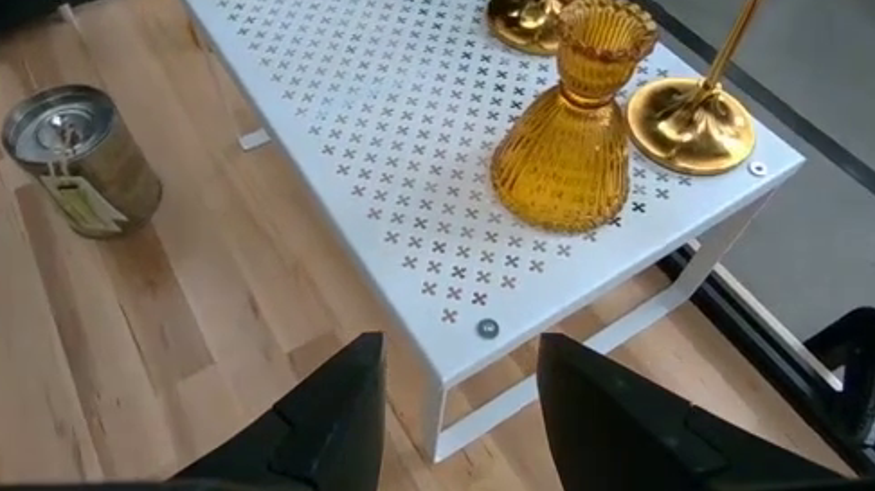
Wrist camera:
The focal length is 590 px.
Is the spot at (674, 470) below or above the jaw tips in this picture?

Below

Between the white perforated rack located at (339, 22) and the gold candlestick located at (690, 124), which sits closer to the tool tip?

The gold candlestick

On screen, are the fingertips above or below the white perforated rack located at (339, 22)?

Below

